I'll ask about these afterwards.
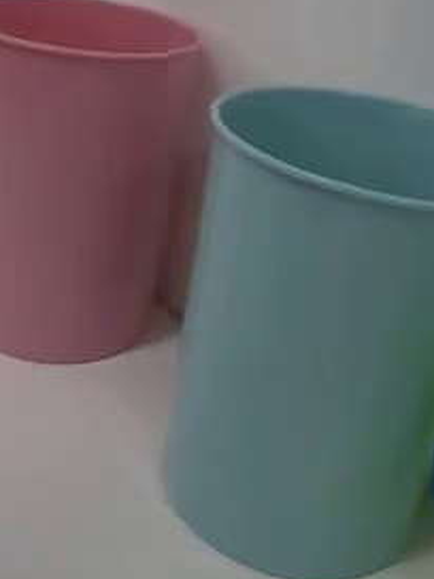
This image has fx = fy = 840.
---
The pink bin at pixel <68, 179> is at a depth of 51.1 cm.
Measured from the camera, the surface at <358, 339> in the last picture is 37.9 cm away.
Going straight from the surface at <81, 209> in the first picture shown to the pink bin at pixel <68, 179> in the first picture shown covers 2.2 cm.
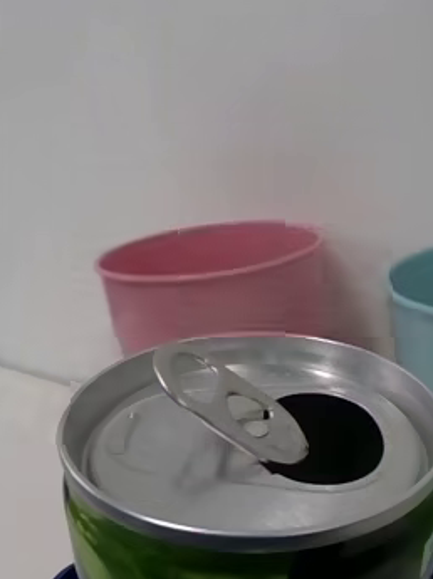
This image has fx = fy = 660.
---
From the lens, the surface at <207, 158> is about 57.4 cm away.
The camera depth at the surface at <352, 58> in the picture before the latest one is 51.2 cm.
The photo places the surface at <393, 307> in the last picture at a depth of 32.7 cm.
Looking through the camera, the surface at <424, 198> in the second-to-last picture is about 48.7 cm away.
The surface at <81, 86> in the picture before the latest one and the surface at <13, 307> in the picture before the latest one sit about 16.4 cm from each other.
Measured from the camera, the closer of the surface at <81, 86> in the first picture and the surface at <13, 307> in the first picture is the surface at <81, 86> in the first picture.
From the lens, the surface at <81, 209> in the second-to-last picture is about 52.4 cm away.
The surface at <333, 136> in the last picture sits 49.0 cm from the camera.
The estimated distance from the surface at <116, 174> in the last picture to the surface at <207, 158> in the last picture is 11.8 cm.
